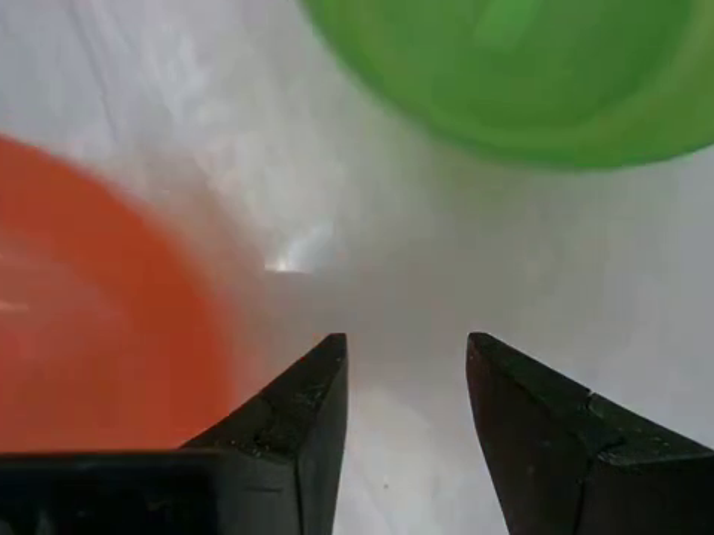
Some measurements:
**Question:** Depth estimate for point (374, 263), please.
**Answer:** 137 mm.

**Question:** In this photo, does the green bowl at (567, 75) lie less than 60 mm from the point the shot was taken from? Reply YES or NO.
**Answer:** NO.

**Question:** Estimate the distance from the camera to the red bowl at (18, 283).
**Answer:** 142 mm.

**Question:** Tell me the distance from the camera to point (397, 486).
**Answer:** 141 mm.

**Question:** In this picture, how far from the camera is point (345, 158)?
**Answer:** 135 mm.

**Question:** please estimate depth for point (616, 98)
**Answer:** 127 mm.

